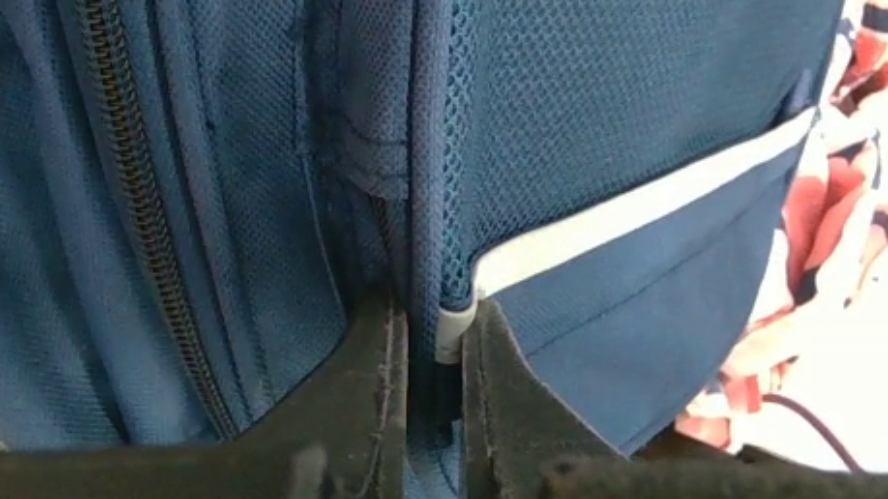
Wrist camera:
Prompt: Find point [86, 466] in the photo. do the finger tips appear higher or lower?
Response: higher

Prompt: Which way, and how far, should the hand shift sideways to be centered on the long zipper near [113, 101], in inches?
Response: left 1.8 inches

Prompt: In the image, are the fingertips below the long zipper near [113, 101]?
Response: yes

